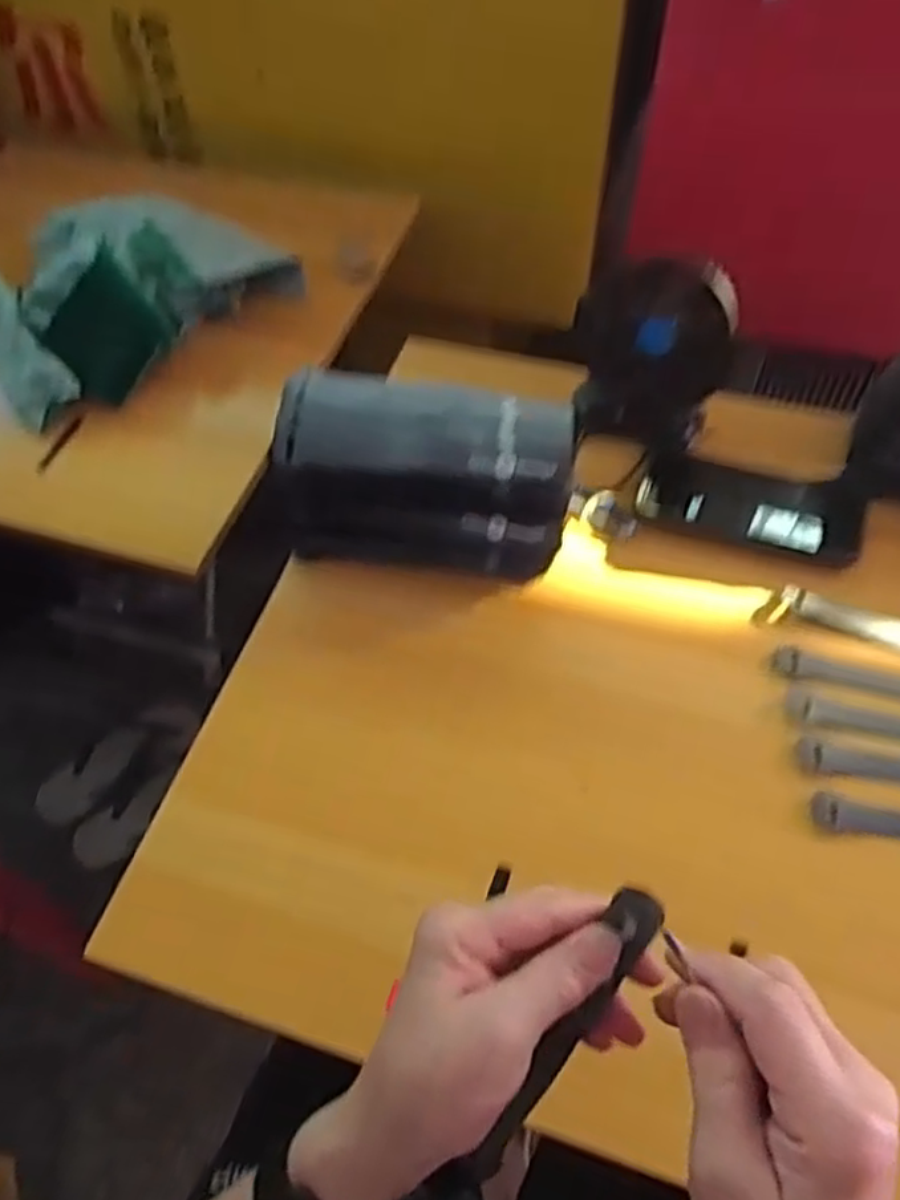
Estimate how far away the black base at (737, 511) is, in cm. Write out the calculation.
Edge pixels: (635, 491), (863, 528)
Actual size: about 17.7 cm
Size in pixels = sqrt((863 - 635)^2 + (528 - 491)^2) = 231 px
Focal length: about 840 px
Depth = focal length * actual size / size in pixels = 840 * 17.7 / 231 = 64.4 cm
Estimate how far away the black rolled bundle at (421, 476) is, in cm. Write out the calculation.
Edge pixels: (270, 459), (571, 493)
Actual size: about 22.1 cm
Size in pixels = sqrt((571 - 270)^2 + (493 - 459)^2) = 303 px
Depth = focal length * actual size / size in pixels = 840 * 22.1 / 303 = 61.3 cm
